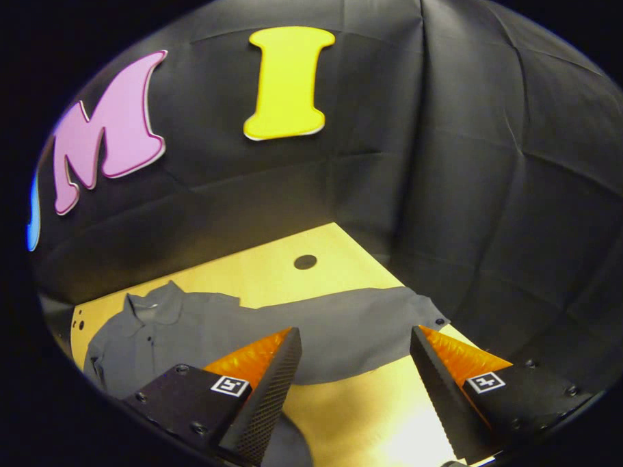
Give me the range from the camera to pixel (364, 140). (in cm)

The depth is 52.4 centimetres.

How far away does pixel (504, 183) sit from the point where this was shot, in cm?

34.1 centimetres from the camera.

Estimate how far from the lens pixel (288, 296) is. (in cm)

42.4 centimetres or so.

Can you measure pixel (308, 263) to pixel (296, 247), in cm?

It comes to 7.8 centimetres.

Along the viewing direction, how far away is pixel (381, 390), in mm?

Somewhere near 212 millimetres.

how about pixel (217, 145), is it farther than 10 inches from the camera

Yes.

